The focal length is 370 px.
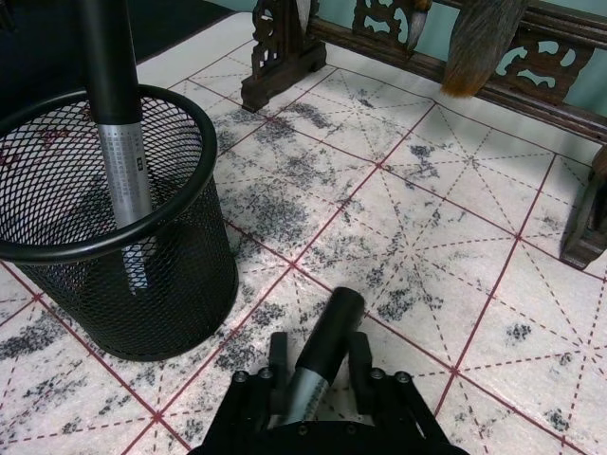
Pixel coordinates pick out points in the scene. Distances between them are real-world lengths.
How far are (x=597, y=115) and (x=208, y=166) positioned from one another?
0.712 ft

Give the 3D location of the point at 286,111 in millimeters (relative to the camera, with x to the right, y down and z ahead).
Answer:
(-12, -94, 303)

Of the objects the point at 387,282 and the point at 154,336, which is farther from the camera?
the point at 387,282

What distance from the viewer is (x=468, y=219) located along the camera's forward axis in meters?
0.235

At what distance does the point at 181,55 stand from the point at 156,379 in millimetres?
302

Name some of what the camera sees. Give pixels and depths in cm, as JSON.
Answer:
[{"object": "marker", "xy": [331, 328], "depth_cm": 17.4}, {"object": "pen holder", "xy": [161, 285], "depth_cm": 14.1}]

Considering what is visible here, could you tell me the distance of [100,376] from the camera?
0.174 metres

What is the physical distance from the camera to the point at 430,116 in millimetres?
299

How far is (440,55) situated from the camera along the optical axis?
316 millimetres

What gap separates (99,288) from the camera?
0.417 ft

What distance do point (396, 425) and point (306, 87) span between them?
27.9 cm

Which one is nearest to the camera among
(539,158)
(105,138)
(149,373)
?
(105,138)

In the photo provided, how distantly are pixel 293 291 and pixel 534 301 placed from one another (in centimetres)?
13.1

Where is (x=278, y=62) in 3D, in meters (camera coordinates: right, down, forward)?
(-0.018, -0.133, 0.298)

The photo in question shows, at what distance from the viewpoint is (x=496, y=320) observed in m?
0.194

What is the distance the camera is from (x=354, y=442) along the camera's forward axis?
0.330 ft

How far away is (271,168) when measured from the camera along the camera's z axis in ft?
0.857

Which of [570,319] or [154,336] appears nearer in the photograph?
[154,336]
